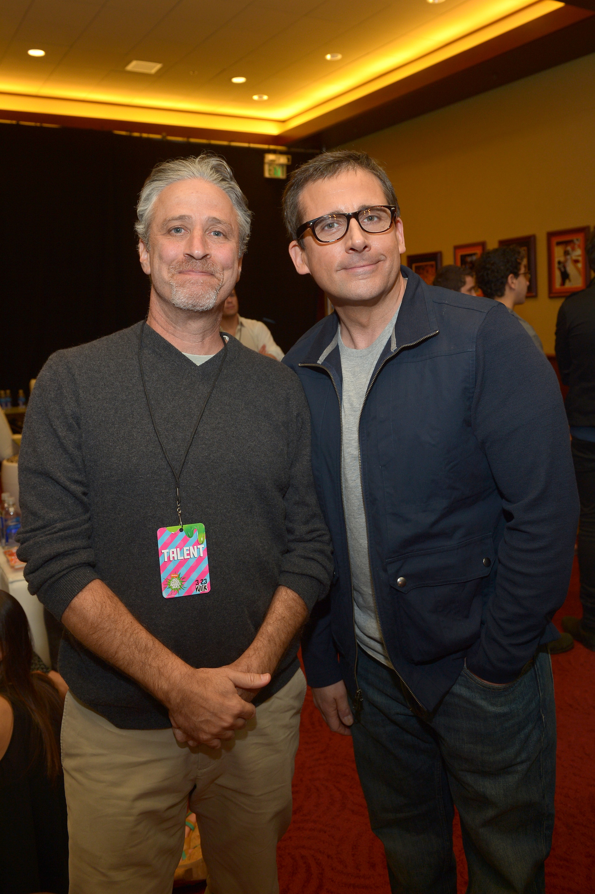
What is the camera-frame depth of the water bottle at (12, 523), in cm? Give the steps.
Opposite edges: (10, 494), (10, 547)
Physical size parallel to the image plane ~ 22.7 cm
Size in pixels = 547 - 494 = 53 px
Focal length ~ 670 px
Depth = focal length * physical size / size in pixels = 670 * 22.7 / 53 = 287.0 cm
